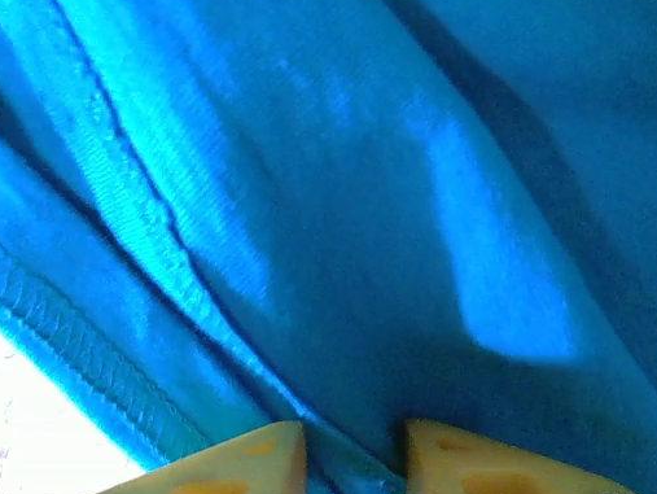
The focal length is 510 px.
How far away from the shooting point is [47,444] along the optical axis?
0.095m

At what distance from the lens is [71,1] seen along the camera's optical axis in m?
0.072

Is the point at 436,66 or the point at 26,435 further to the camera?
the point at 26,435

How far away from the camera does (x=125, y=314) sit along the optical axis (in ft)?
0.277

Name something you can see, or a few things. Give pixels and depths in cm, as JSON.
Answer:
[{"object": "stitched cloth", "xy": [384, 135], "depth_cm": 7.4}]

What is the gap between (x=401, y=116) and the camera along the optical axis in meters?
0.072

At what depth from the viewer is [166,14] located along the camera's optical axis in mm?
69

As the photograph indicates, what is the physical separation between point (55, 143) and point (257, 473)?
0.058 meters

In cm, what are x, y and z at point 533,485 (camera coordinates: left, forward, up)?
(-2.8, 6.7, -3.2)

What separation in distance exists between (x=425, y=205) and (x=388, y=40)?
2.4 centimetres

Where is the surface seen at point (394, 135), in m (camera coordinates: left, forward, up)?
(-0.010, 0.073, 0.016)

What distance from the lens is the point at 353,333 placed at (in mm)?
83

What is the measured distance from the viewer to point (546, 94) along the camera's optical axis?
0.242ft

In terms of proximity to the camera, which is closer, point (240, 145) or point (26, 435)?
point (240, 145)

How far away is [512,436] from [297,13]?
0.078m

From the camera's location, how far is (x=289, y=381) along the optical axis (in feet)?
0.280

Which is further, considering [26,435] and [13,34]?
[26,435]
